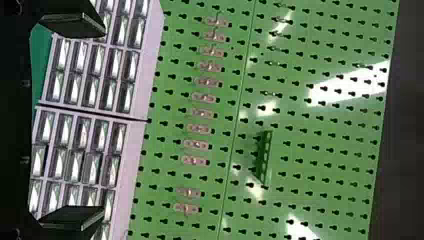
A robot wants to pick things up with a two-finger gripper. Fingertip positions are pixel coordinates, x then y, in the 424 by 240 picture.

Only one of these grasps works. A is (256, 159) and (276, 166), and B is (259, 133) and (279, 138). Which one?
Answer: A

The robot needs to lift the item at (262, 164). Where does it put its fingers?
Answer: [[257, 155], [277, 157]]

